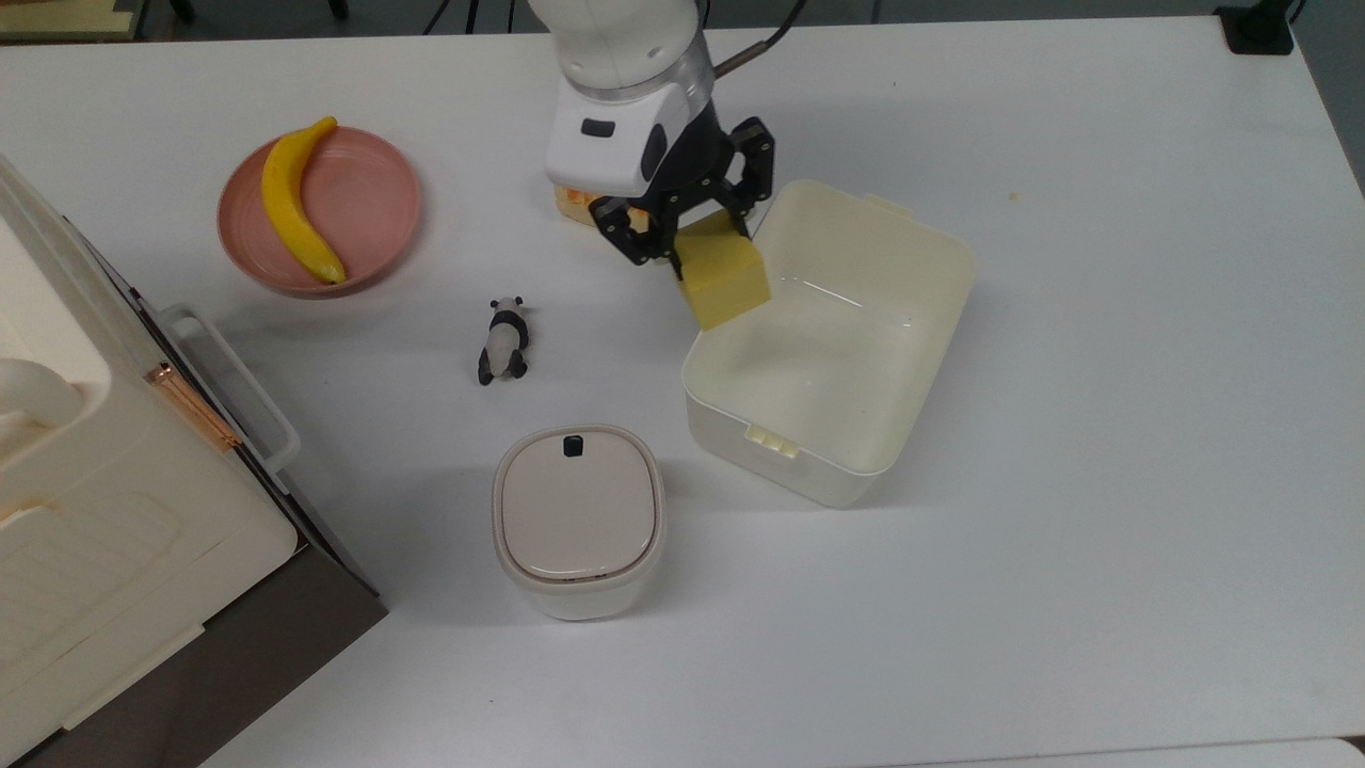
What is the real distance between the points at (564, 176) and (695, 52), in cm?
10.5
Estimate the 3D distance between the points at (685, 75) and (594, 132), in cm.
6.2
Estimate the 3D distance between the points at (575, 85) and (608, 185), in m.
0.06
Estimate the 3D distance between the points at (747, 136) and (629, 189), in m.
0.15
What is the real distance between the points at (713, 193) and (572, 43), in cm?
18.2
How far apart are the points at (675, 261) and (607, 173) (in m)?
0.19
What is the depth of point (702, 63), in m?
0.56
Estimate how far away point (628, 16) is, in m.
0.50
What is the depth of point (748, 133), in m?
0.67
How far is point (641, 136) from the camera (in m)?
0.54
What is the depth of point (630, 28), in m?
0.51
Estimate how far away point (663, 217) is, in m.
0.67
